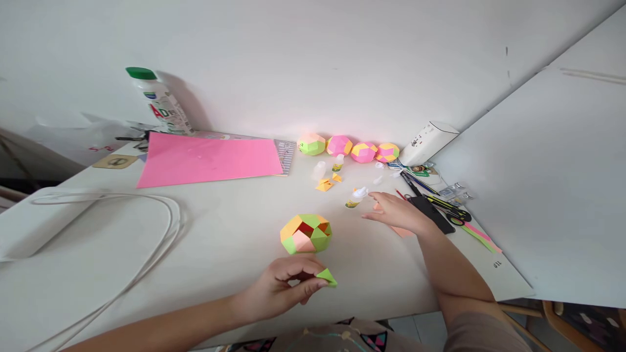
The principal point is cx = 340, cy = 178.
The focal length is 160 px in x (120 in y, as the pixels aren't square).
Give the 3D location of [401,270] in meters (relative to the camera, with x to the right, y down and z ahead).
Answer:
(0.132, 0.266, 0.339)

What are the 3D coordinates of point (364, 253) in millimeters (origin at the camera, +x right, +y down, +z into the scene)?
(53, 219, 341)

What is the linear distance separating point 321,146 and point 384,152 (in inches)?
8.77

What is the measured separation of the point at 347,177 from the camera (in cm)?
50.1

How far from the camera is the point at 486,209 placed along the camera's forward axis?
0.501m

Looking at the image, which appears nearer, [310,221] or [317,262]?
[317,262]

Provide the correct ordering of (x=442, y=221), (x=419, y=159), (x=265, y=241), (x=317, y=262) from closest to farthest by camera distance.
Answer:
(x=317, y=262), (x=265, y=241), (x=442, y=221), (x=419, y=159)

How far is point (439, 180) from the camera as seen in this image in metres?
0.618

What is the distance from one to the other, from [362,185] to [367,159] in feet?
0.415

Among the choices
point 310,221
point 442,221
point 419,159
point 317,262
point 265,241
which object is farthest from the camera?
point 419,159

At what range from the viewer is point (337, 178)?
1.586ft

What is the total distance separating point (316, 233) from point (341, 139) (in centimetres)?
38.6

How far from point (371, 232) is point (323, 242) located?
153 mm

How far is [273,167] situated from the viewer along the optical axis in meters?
0.453

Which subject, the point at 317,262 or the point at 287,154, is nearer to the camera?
the point at 317,262

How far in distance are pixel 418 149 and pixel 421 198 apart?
23.3 centimetres

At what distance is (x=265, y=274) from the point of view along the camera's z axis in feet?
0.633

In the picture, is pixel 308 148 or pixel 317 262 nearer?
pixel 317 262

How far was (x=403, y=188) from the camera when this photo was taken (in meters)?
0.524

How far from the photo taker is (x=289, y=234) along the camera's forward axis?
0.868 feet

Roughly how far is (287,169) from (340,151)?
187 mm

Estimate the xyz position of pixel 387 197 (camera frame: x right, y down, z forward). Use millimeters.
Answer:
(96, 52, 320)

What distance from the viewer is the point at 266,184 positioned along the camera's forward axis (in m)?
0.409
